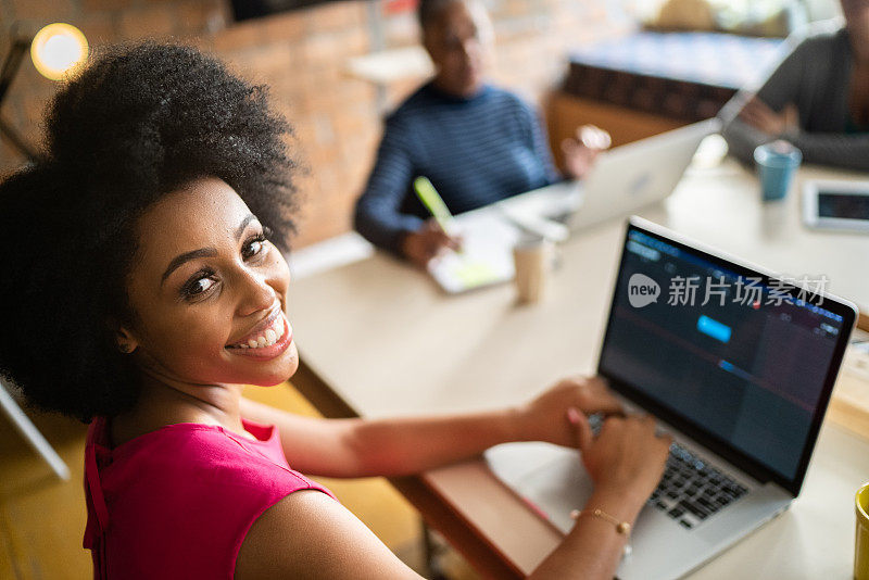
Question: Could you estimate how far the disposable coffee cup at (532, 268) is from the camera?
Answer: 1.67 meters.

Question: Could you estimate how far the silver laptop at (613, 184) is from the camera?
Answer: 1.84 meters.

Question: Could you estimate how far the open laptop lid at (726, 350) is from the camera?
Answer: 1.31 meters.

